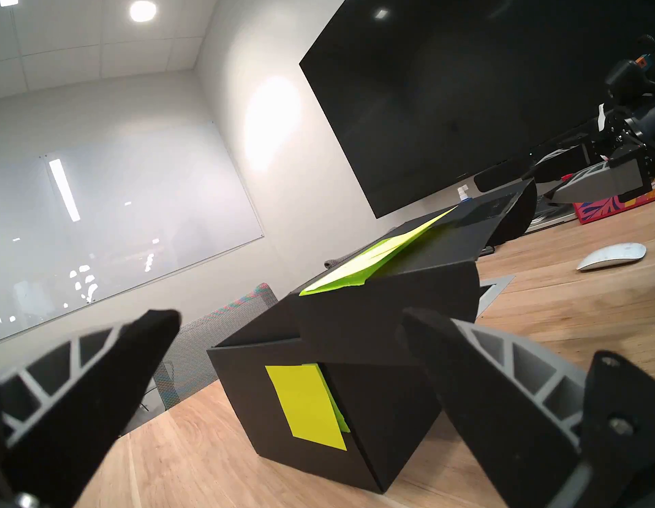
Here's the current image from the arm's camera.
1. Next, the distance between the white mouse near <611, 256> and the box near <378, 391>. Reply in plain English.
The white mouse near <611, 256> and the box near <378, 391> sit about 0.43 m from each other.
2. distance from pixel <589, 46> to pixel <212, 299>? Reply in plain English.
Pixel <589, 46> and pixel <212, 299> are 2.62 m apart.
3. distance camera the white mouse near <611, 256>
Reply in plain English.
The camera's distance to the white mouse near <611, 256> comes out to 0.46 m.
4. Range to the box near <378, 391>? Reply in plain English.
Measured from the camera, the box near <378, 391> is 0.30 m away.
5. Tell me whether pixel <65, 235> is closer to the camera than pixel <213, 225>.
Yes.
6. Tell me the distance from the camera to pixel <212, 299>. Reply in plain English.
Pixel <212, 299> sits 2.58 m from the camera.
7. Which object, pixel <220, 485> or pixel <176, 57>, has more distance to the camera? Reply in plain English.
Seen from the camera, of pixel <220, 485> and pixel <176, 57> the further one is pixel <176, 57>.
